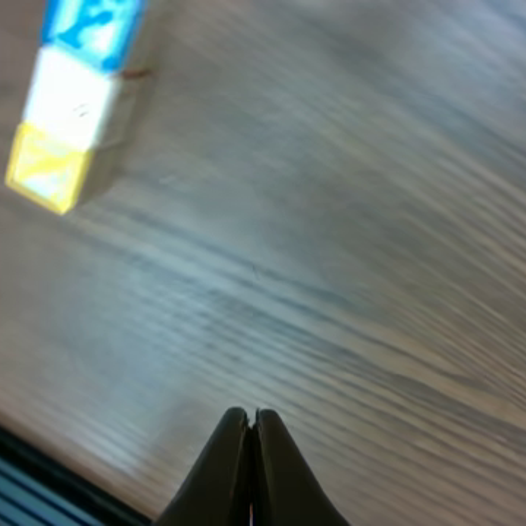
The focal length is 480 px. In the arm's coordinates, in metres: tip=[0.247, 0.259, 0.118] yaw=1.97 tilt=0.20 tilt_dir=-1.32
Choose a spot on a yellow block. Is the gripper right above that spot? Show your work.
Yellow block: pixel (46, 173)
Going straight down, the gripper lands at: (305, 231)
Error right in the picture: about -0.106 m
Error up in the picture: about 0.026 m
Picture right, in the arm's axes = (cos(yaw), sin(yaw)) = (cos(1.97), sin(1.97)) = (-0.389, 0.921)
Picture up, in the arm's axes = (-sin(yaw), cos(yaw)) = (-0.921, -0.389)
Move = error right * picture right + error up * picture up = -0.106 * (-0.389, 0.921) + 0.026 * (-0.921, -0.389) = (0.017, -0.108) m
Goal = tip + move = (0.247, 0.259) + (0.017, -0.108) = (0.264, 0.151) m
Distance to move = sqrt(0.017^2 + (-0.108)^2) = 0.109 m
Lined up (within 0.02 m)? 0.109 >= 0.02, so no
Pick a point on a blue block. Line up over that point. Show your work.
Blue block: pixel (92, 27)
Going straight down, the gripper lands at: (305, 231)
Error right in the picture: about -0.077 m
Error up in the picture: about 0.080 m
Picture right, in the arm's axes = (cos(yaw), sin(yaw)) = (cos(1.97), sin(1.97)) = (-0.389, 0.921)
Picture up, in the arm's axes = (-sin(yaw), cos(yaw)) = (-0.921, -0.389)
Move = error right * picture right + error up * picture up = -0.077 * (-0.389, 0.921) + 0.080 * (-0.921, -0.389) = (-0.044, -0.102) m
Goal = tip + move = (0.247, 0.259) + (-0.044, -0.102) = (0.203, 0.157) m
Distance to move = sqrt((-0.044)^2 + (-0.102)^2) = 0.111 m
Lined up to begin with (within 0.02 m)? 0.111 >= 0.02, so no
